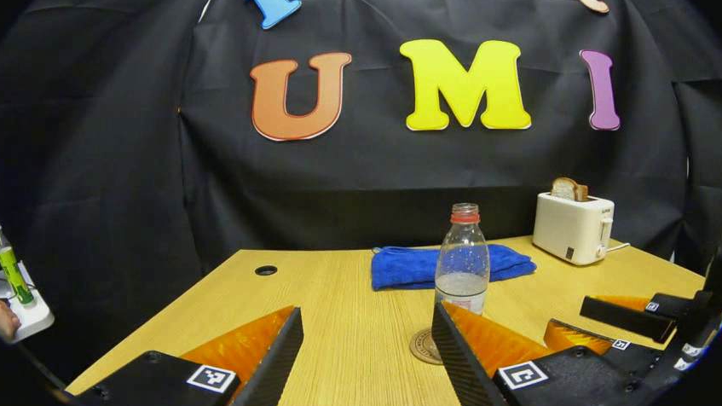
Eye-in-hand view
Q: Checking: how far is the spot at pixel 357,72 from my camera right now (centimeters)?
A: 61.1
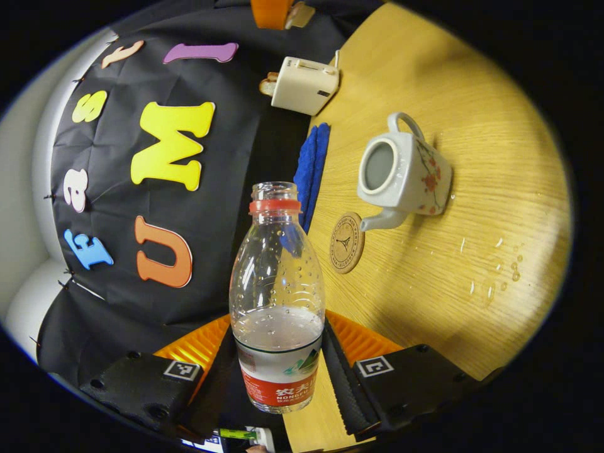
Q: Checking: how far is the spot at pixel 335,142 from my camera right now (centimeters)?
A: 37.7
